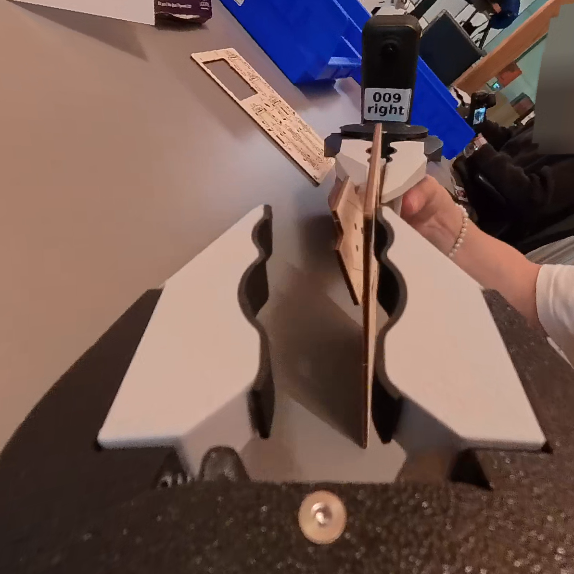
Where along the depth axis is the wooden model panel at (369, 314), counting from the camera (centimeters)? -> 16.1 centimeters
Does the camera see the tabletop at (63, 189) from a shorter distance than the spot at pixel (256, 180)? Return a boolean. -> True
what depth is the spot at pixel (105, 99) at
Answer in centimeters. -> 25.0 centimeters
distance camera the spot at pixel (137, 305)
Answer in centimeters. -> 9.5 centimeters
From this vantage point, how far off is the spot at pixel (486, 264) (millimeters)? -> 408 millimeters
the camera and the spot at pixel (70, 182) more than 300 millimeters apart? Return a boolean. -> False
